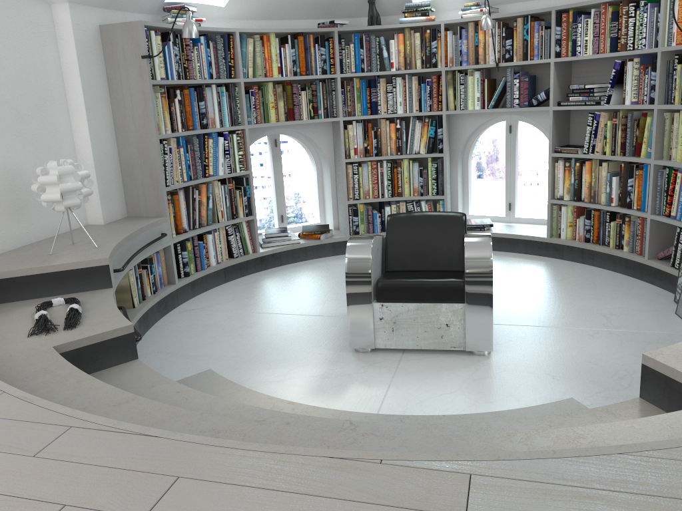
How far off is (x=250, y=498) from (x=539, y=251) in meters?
4.43

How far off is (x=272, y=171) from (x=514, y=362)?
11286 millimetres

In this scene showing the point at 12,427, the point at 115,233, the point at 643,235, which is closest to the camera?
the point at 12,427

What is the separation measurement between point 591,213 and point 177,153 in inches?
131

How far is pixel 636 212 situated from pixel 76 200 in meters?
3.82

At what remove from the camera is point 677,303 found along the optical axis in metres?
3.91

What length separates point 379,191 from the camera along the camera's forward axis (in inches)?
219

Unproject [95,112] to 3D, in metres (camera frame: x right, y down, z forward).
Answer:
(-1.70, -0.86, 4.08)

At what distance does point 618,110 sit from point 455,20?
1.55 meters

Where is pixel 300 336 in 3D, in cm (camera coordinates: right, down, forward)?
(-26, 63, 377)

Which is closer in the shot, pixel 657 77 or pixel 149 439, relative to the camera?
pixel 149 439

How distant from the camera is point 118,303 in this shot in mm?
3955

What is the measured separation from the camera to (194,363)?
3.47 m

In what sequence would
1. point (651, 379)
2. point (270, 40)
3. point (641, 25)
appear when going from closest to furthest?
point (651, 379), point (641, 25), point (270, 40)

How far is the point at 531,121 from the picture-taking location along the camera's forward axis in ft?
17.8

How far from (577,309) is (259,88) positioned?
3114mm

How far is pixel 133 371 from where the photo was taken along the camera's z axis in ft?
8.58

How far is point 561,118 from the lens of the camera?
494cm

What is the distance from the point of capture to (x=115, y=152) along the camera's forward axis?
429 centimetres

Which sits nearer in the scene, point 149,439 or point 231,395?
point 149,439

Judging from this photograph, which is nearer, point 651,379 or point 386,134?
point 651,379

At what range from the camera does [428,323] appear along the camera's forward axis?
11.0 ft

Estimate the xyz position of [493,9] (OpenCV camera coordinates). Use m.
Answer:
(1.29, -1.94, 5.02)
